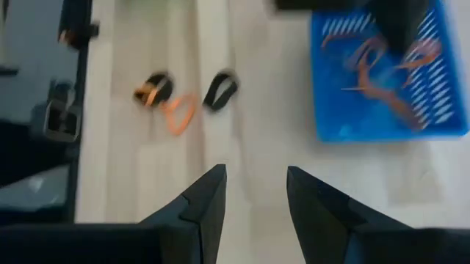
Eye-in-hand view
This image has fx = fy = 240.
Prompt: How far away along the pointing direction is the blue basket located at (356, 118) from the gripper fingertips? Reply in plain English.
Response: About 15.0 centimeters along the axis.

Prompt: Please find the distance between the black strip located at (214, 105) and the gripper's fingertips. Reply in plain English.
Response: Close to 18.8 centimeters.

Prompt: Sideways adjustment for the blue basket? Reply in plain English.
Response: Around 11.9 centimeters to the right.

